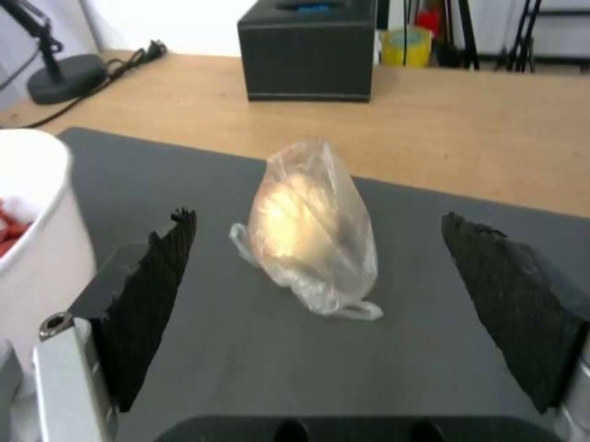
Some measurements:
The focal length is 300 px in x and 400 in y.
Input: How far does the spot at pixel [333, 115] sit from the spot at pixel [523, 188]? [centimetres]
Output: 23.1 cm.
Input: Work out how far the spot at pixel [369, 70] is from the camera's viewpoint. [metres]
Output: 0.428 m.
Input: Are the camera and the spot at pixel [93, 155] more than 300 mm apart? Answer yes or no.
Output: Yes.
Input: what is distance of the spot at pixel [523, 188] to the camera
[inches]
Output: 11.6 in.
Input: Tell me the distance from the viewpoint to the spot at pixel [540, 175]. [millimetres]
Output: 302 mm.
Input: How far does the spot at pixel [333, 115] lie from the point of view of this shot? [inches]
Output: 16.5 in.
